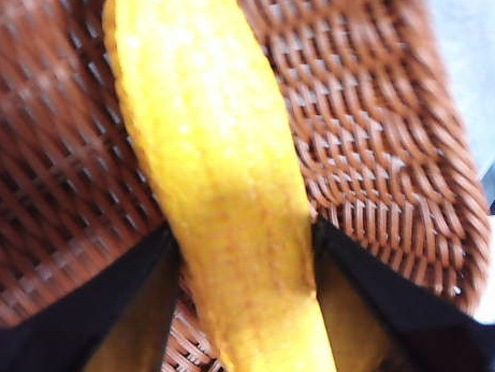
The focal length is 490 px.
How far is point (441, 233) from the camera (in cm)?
19.0
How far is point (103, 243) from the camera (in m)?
0.16
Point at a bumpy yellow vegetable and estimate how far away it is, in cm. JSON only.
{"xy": [207, 166], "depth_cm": 11.3}
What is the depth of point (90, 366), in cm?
7.4
